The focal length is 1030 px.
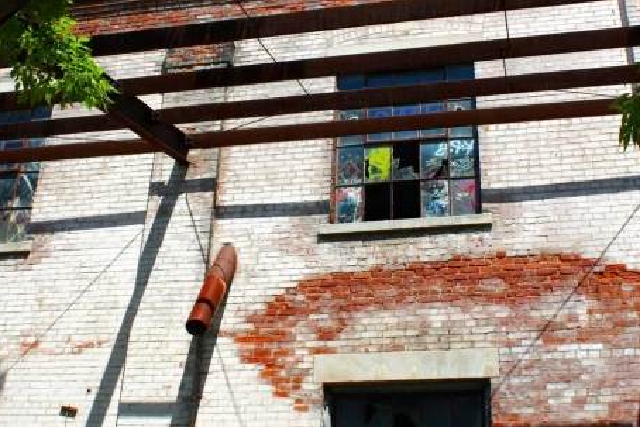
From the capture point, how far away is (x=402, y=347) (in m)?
8.96

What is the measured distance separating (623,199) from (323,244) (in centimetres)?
268

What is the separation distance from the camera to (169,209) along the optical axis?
10.0 m

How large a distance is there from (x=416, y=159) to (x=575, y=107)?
1.88 m

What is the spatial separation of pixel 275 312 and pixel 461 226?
1838 millimetres

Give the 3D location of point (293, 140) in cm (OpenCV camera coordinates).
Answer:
(-24, -66, 928)

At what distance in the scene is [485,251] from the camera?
918 cm

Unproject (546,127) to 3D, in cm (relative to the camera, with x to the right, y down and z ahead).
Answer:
(209, -80, 962)

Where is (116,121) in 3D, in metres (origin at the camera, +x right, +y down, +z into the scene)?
(-1.81, -0.81, 9.08)

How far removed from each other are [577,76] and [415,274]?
7.40ft

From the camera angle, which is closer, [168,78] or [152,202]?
[168,78]

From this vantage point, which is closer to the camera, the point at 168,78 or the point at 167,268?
the point at 168,78

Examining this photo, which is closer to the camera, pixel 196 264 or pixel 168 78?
pixel 168 78

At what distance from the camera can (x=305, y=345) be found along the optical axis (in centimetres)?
913

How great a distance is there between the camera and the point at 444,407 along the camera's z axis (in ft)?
29.0

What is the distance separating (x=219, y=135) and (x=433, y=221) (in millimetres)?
2149

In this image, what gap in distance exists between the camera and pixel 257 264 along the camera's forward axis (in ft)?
31.6

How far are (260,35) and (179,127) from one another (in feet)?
10.9

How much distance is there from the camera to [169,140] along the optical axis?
31.8ft

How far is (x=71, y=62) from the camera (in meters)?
6.45

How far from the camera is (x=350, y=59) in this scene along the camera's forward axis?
777 centimetres
